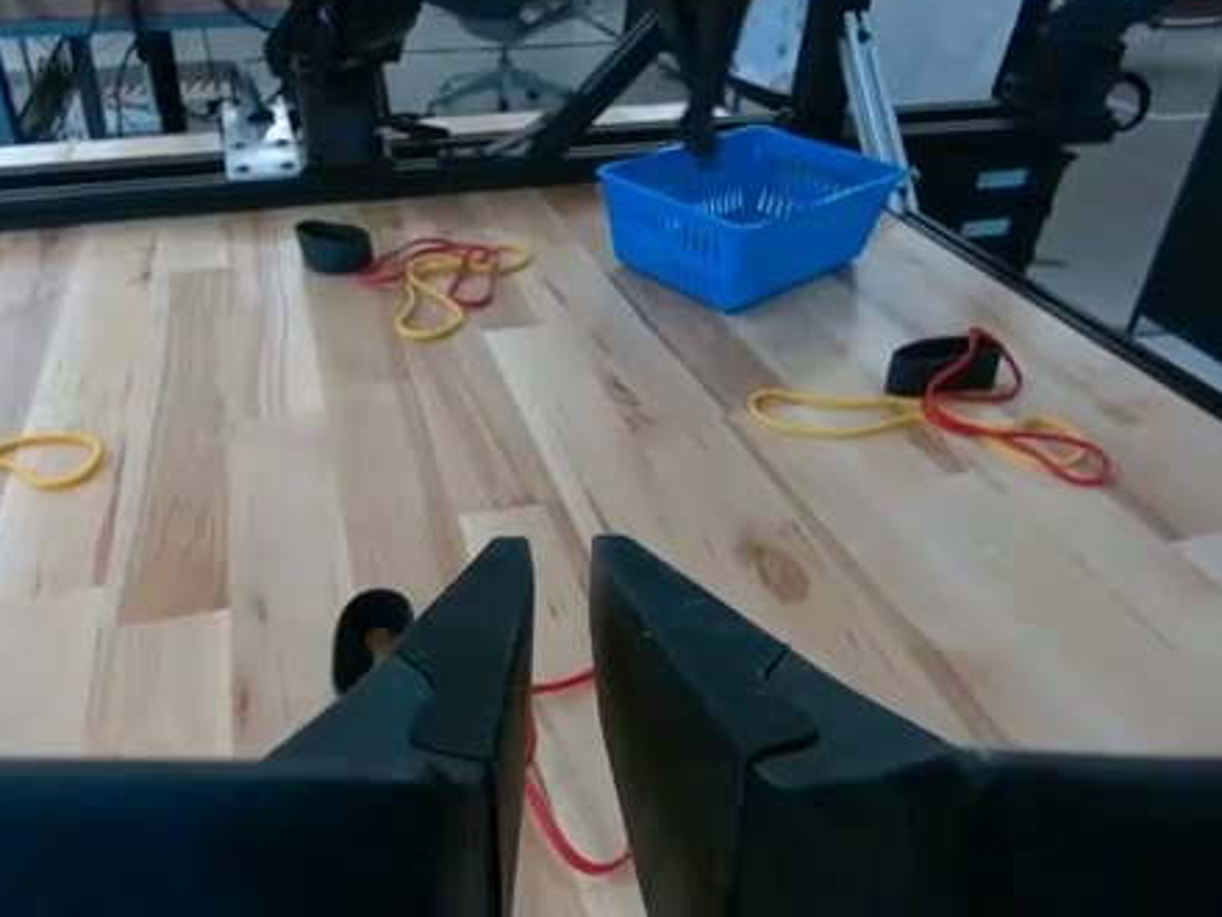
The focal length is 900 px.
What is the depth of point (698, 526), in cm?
35.2
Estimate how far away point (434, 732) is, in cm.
6.1
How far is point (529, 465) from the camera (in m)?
0.38
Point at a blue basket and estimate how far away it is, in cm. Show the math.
Location: (712, 220)
Endpoints: (618, 252), (902, 175)
Size in the image = √((902 - 618)² + (252 - 175)²) = 294 px
Real size ≈ 16.7 cm
Depth = focal length · real size / size in the image = 900 · 16.7 / 294 = 51.1 cm
